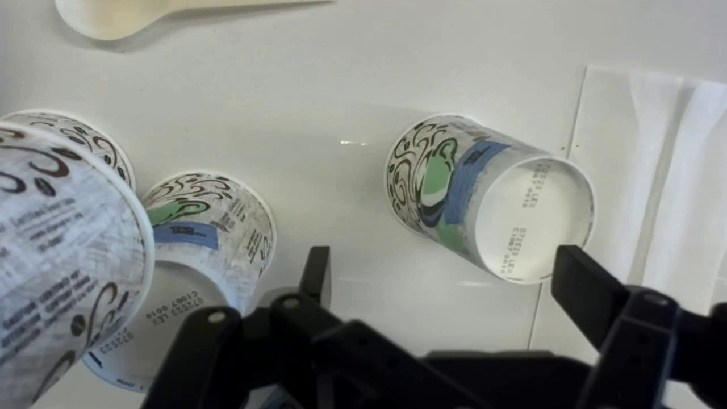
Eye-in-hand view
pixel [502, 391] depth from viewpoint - 8.5 cm
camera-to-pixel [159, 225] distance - 18.6 cm
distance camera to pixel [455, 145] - 22.3 cm
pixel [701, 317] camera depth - 11.4 cm
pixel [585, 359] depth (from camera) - 36.0 cm
